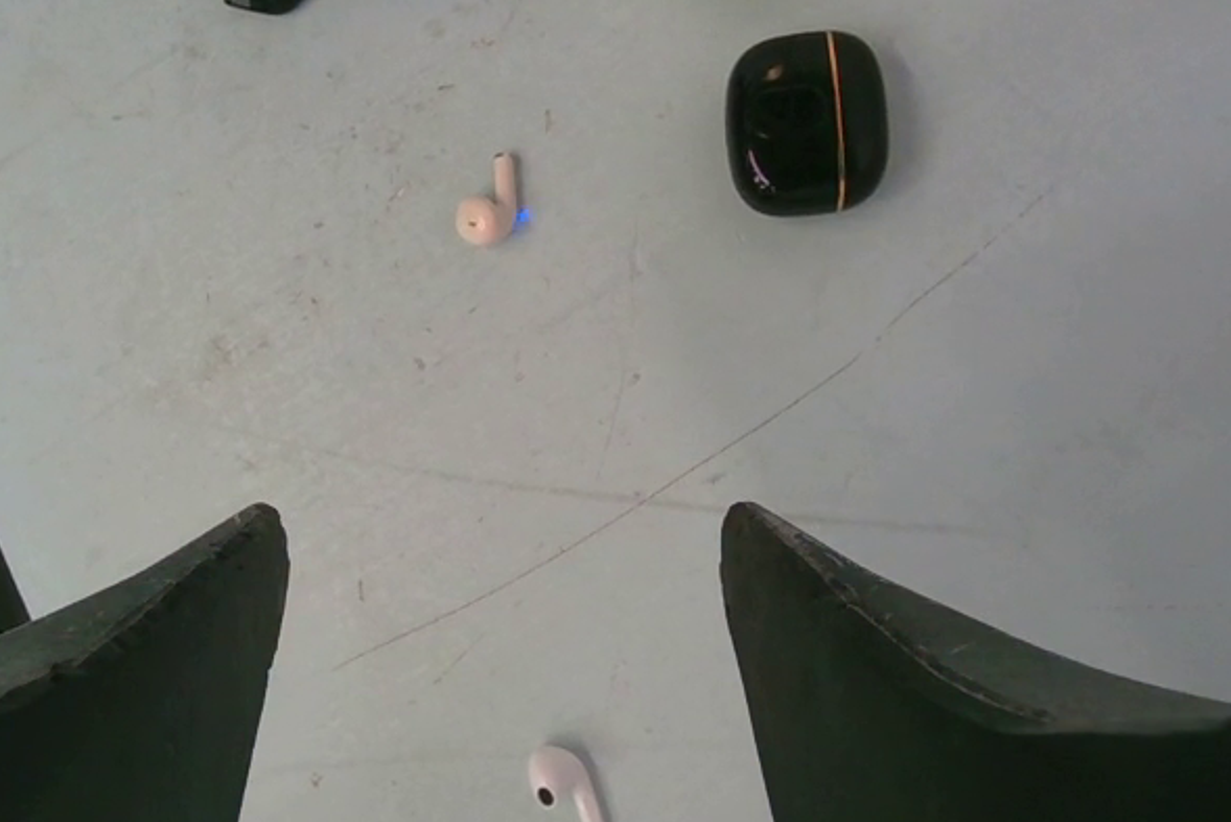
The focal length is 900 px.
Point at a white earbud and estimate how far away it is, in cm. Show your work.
Position in the image: (559, 779)
Opposite edges: (529, 759), (601, 810)
Apparent span = √((601 - 529)² + (810 - 759)²) = 88 px
Real span ≈ 2.6 cm
Distance from the camera = focal length · real span / apparent span = 900 · 2.6 / 88 = 26.6 cm
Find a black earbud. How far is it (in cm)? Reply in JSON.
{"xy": [276, 1], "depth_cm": 30.8}
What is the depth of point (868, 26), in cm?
27.5
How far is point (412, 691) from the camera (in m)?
0.286
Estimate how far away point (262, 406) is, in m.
0.304
